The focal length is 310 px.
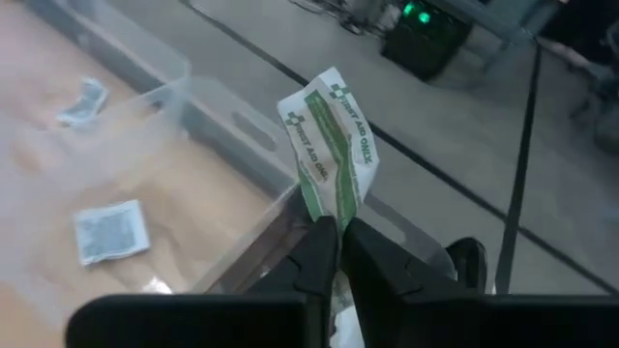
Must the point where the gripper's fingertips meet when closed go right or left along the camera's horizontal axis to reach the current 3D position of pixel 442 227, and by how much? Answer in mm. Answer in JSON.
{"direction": "right", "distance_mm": 644}

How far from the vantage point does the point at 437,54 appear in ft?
7.600

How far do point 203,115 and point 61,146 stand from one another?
0.133 meters

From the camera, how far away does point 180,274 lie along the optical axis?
0.828 ft

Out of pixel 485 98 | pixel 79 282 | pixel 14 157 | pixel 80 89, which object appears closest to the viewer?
pixel 79 282

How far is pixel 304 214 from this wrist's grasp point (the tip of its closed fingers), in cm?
20.4

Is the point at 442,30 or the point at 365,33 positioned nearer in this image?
the point at 442,30

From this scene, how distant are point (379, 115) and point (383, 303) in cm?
198.2

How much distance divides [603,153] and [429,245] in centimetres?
331.1

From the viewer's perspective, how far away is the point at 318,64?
2.138 m

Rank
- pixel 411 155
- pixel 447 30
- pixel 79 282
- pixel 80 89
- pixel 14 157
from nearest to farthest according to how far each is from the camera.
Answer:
pixel 79 282, pixel 14 157, pixel 80 89, pixel 411 155, pixel 447 30

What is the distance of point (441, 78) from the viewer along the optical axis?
2.538 meters

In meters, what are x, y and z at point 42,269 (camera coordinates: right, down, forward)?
(-0.194, 0.068, 0.226)

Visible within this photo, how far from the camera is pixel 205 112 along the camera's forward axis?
0.957 ft

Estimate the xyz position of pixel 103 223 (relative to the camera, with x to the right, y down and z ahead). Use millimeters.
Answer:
(-166, 39, 252)

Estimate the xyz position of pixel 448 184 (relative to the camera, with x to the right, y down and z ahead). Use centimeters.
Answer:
(78.1, 4.9, 175.5)

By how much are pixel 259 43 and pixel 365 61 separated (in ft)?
2.608

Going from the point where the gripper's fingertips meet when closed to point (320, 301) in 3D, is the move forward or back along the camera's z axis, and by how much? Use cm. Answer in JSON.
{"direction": "back", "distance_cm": 5.5}

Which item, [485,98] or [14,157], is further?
[485,98]

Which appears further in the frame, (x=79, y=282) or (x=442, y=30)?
(x=442, y=30)

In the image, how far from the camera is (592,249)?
1.773 metres

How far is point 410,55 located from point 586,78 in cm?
220.6

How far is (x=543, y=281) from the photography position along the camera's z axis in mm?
1515

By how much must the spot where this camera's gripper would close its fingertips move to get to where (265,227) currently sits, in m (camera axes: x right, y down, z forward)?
(-0.052, 0.031, 0.187)

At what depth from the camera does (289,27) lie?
7.737 feet

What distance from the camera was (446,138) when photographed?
202.2cm

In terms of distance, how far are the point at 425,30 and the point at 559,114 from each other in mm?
1582
